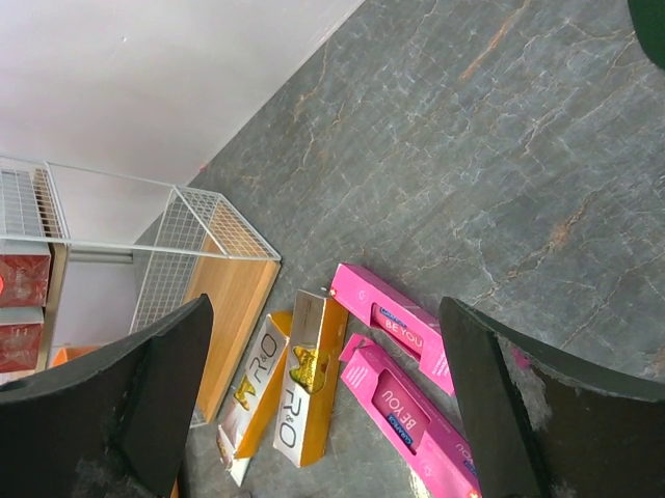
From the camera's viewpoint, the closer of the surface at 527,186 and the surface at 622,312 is the surface at 622,312.
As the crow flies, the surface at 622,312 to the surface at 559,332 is 4.3 centimetres.
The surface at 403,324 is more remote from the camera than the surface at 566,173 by 6.1 centimetres.
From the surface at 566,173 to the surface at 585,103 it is 5.2 centimetres.
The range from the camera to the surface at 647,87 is 26.9 centimetres.
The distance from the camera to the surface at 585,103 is 29.5 centimetres.
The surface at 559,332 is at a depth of 29.7 centimetres.
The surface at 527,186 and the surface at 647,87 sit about 9.6 centimetres from each other.
